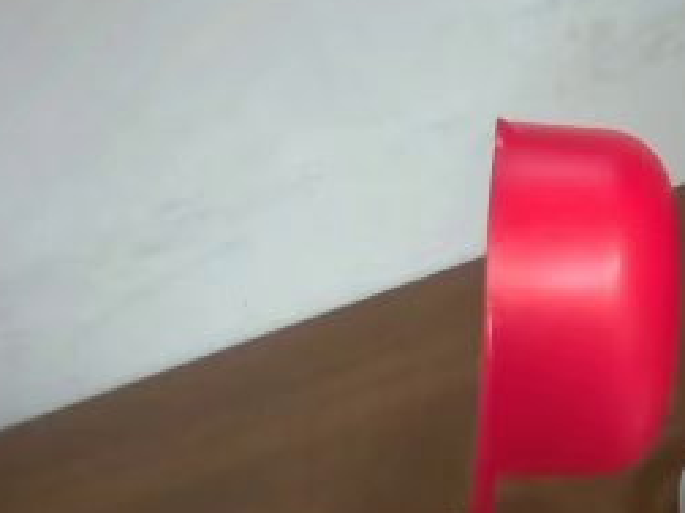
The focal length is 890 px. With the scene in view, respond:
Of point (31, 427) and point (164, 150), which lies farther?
point (31, 427)

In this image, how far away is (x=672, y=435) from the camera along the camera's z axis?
0.507m

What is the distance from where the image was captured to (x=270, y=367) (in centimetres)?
76.9

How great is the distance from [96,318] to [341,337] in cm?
22.3

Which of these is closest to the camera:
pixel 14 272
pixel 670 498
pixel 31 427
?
pixel 670 498

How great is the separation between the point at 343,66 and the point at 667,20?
0.770 feet

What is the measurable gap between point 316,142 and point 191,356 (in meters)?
0.258

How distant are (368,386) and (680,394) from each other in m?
0.248

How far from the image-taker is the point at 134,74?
0.678m

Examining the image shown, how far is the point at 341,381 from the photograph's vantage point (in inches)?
27.92

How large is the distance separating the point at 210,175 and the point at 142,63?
9.7cm

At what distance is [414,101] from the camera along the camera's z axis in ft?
2.183

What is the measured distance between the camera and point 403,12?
627 millimetres

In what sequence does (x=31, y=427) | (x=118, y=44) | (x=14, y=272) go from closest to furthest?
(x=118, y=44)
(x=14, y=272)
(x=31, y=427)

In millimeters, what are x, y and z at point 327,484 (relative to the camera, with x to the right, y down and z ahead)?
(-9, 161, 627)

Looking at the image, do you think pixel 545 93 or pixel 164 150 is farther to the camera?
pixel 164 150

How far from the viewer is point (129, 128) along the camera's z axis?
0.706 m

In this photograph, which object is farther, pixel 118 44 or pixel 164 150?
pixel 164 150

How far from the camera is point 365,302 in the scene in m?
0.775

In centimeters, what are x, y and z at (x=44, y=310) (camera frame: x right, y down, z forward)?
(-25.3, 4.9, 82.2)

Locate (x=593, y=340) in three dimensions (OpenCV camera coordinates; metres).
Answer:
(0.028, 0.009, 0.093)

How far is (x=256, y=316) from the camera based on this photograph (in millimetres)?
803

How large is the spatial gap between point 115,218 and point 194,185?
7.5cm
